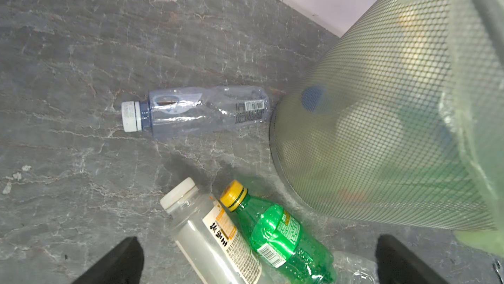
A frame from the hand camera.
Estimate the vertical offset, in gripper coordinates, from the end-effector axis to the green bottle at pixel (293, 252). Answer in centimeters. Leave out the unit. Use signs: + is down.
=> 16.0
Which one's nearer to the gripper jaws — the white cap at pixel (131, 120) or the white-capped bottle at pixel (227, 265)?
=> white-capped bottle
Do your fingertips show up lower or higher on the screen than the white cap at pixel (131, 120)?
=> lower
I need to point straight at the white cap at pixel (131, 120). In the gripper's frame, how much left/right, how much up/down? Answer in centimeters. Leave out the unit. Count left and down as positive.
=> [13.2, 3.3]
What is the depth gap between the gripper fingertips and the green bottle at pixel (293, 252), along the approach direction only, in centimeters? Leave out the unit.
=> 11.3
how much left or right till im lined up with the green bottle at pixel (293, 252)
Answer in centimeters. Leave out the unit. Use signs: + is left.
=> -4.6
